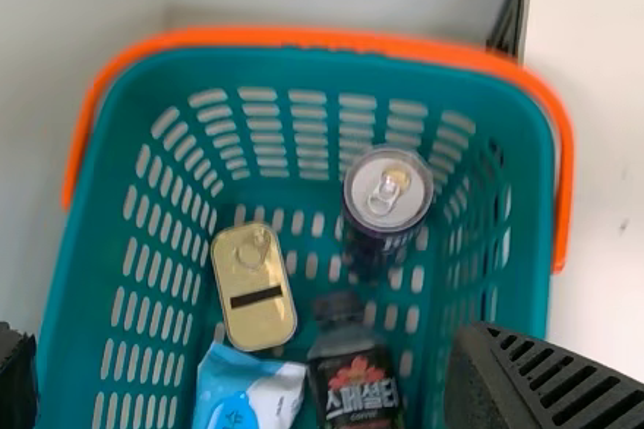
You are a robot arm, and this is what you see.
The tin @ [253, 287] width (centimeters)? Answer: 5.5 cm
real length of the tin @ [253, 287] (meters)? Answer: 0.103 m
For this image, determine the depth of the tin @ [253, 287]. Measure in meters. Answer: 0.457 m
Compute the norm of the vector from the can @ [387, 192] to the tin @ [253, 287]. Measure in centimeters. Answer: 14.9 cm
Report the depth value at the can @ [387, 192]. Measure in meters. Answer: 0.351 m
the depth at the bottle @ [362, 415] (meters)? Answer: 0.410 m
